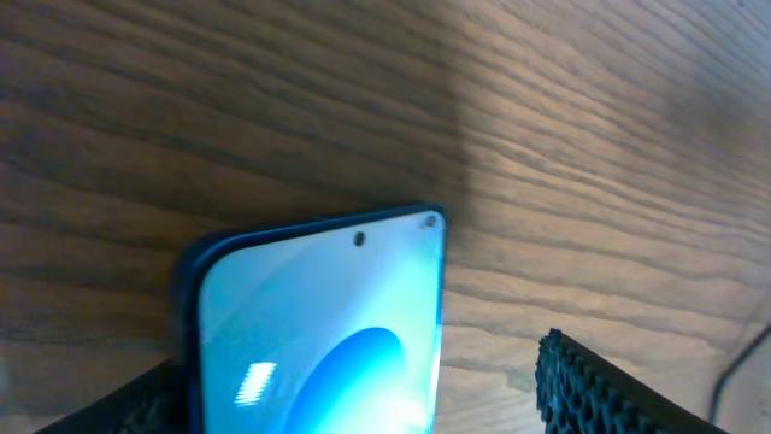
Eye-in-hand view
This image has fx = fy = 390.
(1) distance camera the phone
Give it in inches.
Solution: 3.2
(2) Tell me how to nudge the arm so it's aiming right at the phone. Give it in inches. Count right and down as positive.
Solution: [-0.6, -0.9]
